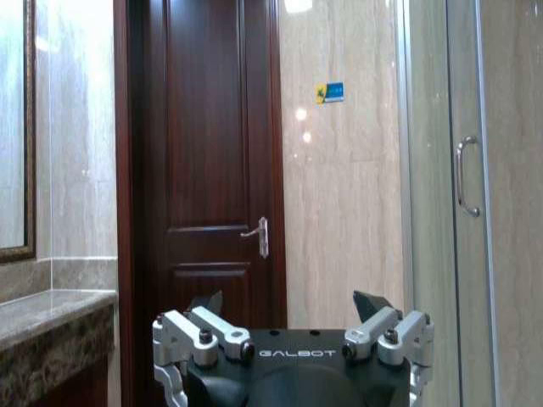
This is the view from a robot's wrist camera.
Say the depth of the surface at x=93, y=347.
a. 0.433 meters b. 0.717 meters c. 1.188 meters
c
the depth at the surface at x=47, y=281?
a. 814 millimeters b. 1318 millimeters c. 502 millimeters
b
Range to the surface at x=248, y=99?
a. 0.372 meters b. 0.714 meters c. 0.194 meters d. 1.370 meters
d
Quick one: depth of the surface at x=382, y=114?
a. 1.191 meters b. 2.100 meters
a
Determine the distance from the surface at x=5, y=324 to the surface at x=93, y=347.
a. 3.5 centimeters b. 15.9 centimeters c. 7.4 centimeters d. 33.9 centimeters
d
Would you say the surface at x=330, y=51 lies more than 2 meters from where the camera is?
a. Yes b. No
b
